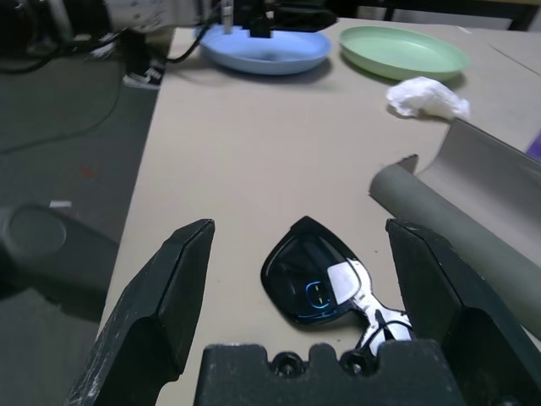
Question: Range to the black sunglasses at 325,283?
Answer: 0.187m

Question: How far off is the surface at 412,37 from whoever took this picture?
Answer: 0.567m

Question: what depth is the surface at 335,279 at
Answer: 0.187m

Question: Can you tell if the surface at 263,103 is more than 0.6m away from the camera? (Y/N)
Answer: N

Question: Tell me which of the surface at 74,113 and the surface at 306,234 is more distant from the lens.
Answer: the surface at 74,113

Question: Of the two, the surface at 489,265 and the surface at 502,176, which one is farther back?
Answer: the surface at 502,176

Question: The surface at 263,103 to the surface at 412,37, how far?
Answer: 0.368m

